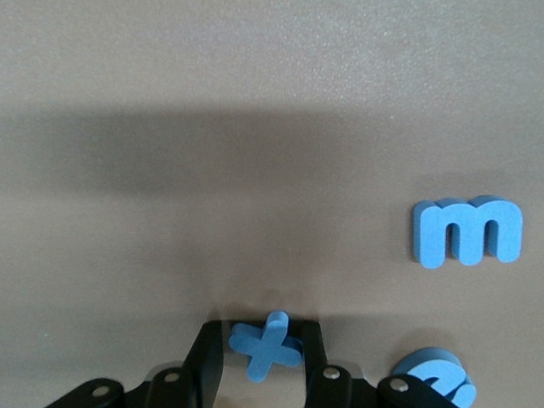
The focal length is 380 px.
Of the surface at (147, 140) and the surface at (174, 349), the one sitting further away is the surface at (174, 349).
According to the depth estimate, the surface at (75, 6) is 12.5cm from the camera.
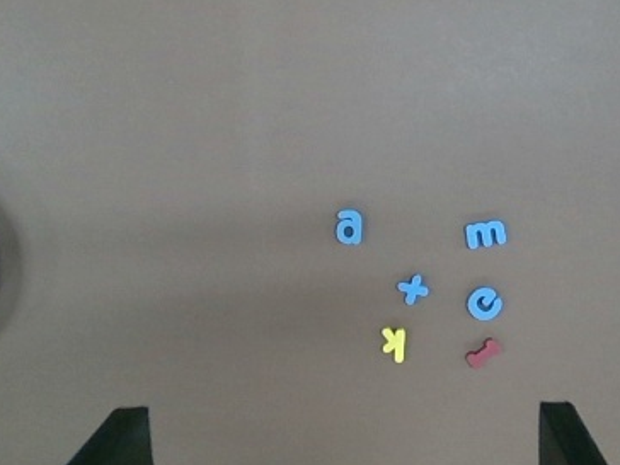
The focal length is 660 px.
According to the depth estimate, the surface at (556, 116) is 59.9cm from the camera.
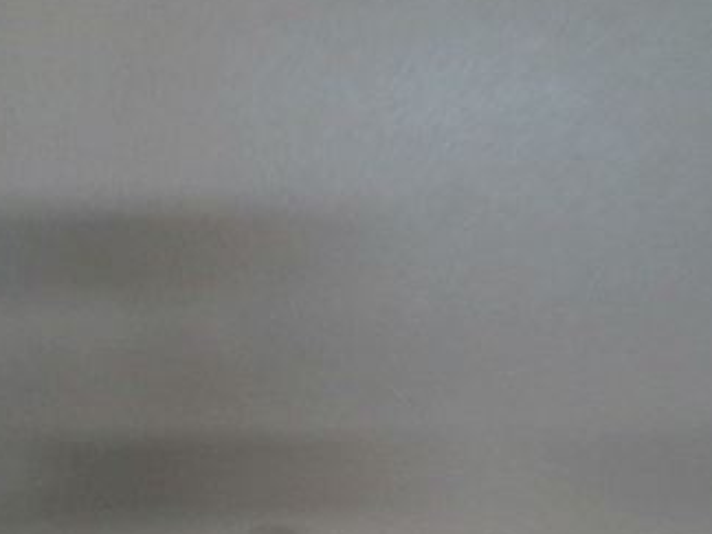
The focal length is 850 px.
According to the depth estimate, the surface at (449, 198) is 30.7cm from the camera.
